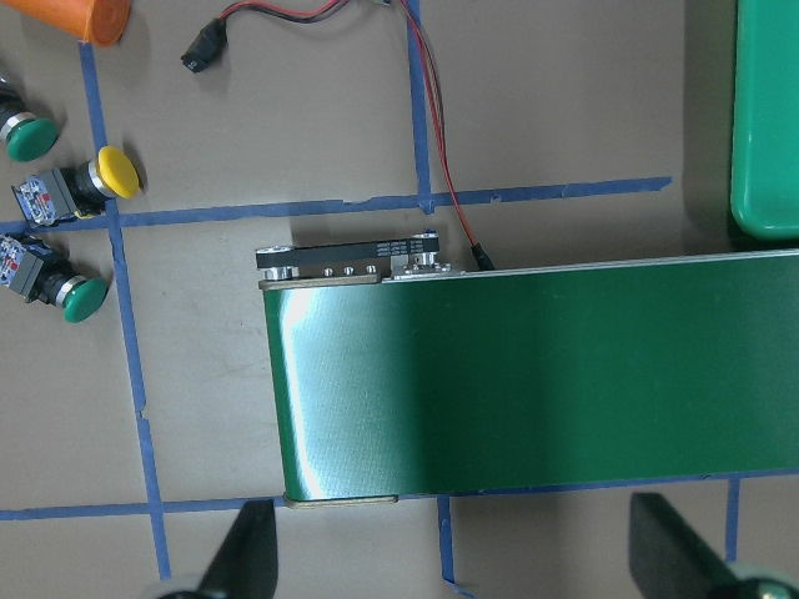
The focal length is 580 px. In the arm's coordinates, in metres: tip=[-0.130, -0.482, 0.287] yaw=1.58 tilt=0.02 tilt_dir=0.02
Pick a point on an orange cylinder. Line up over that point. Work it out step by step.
Orange cylinder: pixel (98, 21)
Going straight down, the gripper lands at: (424, 341)
Gap right in the image ≈ -0.215 m
Gap up in the image ≈ 0.218 m
Image right, in the arm's axes = (cos(yaw), sin(yaw)) = (cos(1.58), sin(1.58)) = (-0.009, 1.000)
Image up, in the arm's axes = (-sin(yaw), cos(yaw)) = (-1.000, -0.009)
Move = gap right · image right + gap up · image up = -0.215 · (-0.009, 1.000) + 0.218 · (-1.000, -0.009) = (-0.216, -0.217) m
Goal = tip + move = (-0.130, -0.482) + (-0.216, -0.217) = (-0.346, -0.699) m
Distance to move = √((-0.216)² + (-0.217)²) = 0.306 m
Lined up already (within 0.02 m)? 0.306 ≥ 0.02, so no
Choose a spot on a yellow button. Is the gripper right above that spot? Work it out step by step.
Yellow button: pixel (117, 174)
Going straight down, the gripper lands at: (424, 341)
Gap right in the image ≈ -0.216 m
Gap up in the image ≈ 0.118 m
Image right, in the arm's axes = (cos(yaw), sin(yaw)) = (cos(1.58), sin(1.58)) = (-0.009, 1.000)
Image up, in the arm's axes = (-sin(yaw), cos(yaw)) = (-1.000, -0.009)
Move = gap right · image right + gap up · image up = -0.216 · (-0.009, 1.000) + 0.118 · (-1.000, -0.009) = (-0.116, -0.217) m
Goal = tip + move = (-0.130, -0.482) + (-0.116, -0.217) = (-0.246, -0.699) m
Distance to move = √((-0.116)² + (-0.217)²) = 0.246 m
Lined up (within 0.02 m)? 0.246 ≥ 0.02, so no
